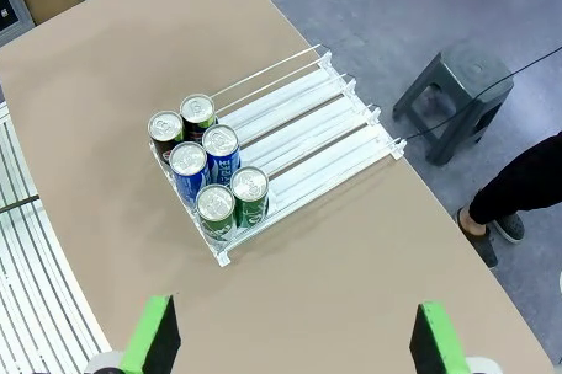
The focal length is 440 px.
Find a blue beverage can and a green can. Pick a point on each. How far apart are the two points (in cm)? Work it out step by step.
Blue beverage can: at (221, 144), depth ≈ 61.0 cm
Green can: at (248, 181), depth ≈ 59.2 cm
Gap across the image ≈ 6.5 cm
Depth gap = 61.0 - 59.2 = 1.8 cm
Distance = √(gap across the image² + depth gap²) = √(6.5² + 1.8²) = 6.7 cm
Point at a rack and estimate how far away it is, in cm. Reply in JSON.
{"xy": [306, 132], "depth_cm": 78.3}
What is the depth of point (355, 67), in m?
1.961
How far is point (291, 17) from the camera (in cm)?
202.6
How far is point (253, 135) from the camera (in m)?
0.773
